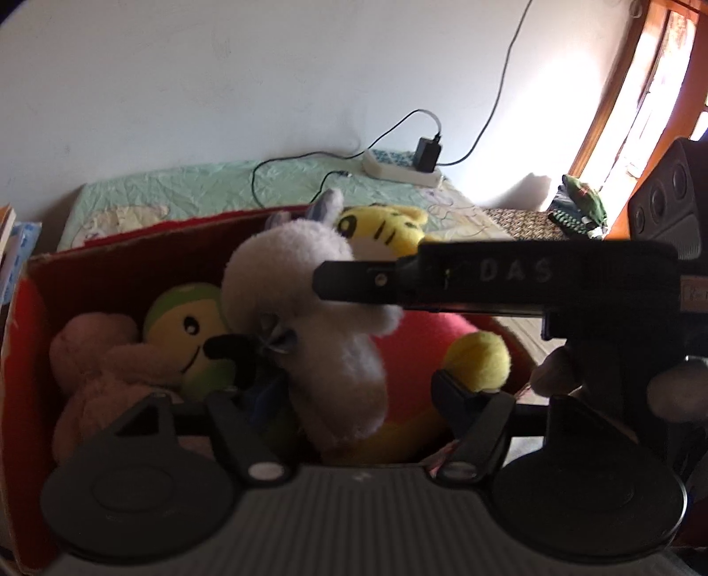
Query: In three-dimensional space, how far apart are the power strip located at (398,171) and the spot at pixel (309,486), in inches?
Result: 25
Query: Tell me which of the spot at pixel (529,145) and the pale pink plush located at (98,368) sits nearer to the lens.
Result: pale pink plush located at (98,368)
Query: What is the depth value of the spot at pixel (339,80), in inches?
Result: 21
